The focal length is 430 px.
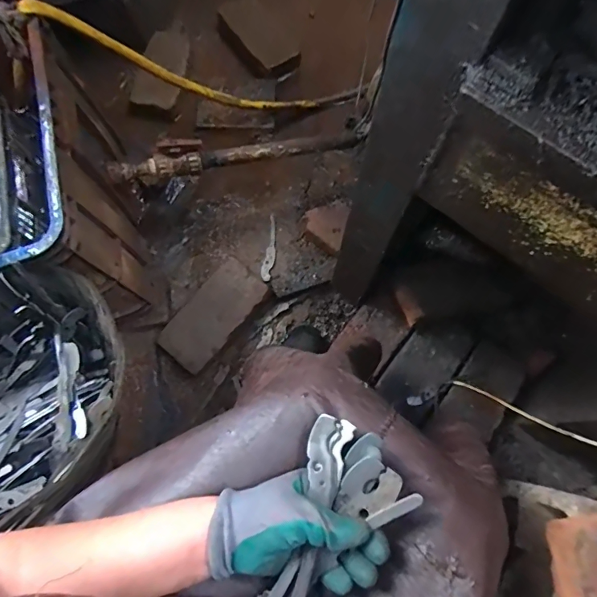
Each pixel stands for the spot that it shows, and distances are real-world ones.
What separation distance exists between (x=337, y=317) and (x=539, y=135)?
0.65 m

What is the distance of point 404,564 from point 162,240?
899mm

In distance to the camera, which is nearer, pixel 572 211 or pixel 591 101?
pixel 591 101

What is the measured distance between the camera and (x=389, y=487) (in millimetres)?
355

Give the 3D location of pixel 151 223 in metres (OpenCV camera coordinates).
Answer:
(-0.363, -0.187, 1.074)

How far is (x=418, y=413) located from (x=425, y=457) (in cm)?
45.5

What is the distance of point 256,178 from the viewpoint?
1.08 meters

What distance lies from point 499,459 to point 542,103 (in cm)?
73.8

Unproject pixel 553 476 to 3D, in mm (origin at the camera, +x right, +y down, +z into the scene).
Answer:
(493, 344, 813)

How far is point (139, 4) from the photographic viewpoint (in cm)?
116.4

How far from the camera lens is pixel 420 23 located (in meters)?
0.34

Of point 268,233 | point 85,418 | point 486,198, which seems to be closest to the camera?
point 486,198

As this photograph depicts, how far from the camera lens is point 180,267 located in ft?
3.23

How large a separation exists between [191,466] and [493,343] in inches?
27.72

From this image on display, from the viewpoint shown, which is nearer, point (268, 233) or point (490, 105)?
point (490, 105)

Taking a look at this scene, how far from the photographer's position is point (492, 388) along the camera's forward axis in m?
0.86

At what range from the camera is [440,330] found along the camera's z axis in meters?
0.87

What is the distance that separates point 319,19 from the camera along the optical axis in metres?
1.23

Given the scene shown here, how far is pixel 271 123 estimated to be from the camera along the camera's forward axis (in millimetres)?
1119

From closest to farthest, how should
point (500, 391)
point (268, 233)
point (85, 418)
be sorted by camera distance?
1. point (85, 418)
2. point (500, 391)
3. point (268, 233)

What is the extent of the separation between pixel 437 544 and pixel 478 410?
1.731 feet

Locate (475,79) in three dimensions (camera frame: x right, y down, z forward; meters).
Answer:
(0.140, -0.173, 0.340)

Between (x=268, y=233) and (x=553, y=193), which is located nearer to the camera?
(x=553, y=193)
